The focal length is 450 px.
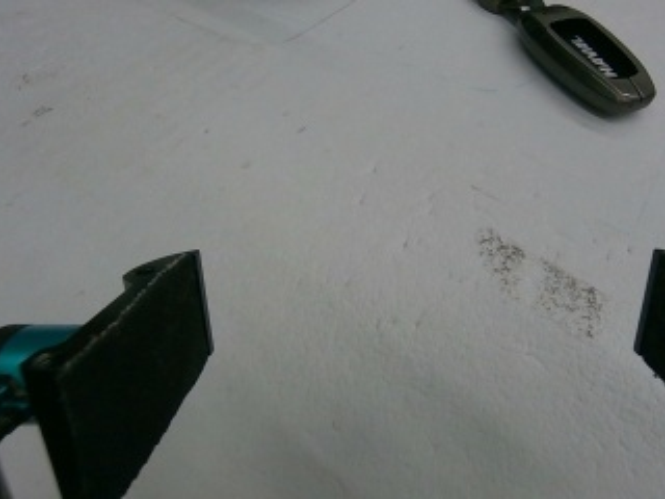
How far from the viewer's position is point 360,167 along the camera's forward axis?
197 millimetres

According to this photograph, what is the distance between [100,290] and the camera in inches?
6.56

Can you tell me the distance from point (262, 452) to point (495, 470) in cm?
6.6

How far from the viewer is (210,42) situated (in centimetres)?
26.2

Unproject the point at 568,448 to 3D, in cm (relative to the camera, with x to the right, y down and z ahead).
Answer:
(6.9, 5.8, 12.5)

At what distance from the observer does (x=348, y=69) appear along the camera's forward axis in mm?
242

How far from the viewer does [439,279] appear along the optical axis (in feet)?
0.528

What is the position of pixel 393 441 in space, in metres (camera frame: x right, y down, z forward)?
(0.018, 0.056, 0.130)

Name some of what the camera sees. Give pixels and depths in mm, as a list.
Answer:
- dark key fob (582,48): 221 mm

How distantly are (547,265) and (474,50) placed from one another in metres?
0.147

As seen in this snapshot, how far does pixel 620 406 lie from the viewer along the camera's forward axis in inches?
5.12

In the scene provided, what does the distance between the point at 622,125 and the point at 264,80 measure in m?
0.181

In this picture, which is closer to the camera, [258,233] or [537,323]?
[537,323]

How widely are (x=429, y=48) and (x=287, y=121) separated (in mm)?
98

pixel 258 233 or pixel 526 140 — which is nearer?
pixel 258 233

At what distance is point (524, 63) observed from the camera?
0.240 meters

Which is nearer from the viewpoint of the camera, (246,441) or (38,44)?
(246,441)

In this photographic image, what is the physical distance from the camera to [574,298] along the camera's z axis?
0.153m
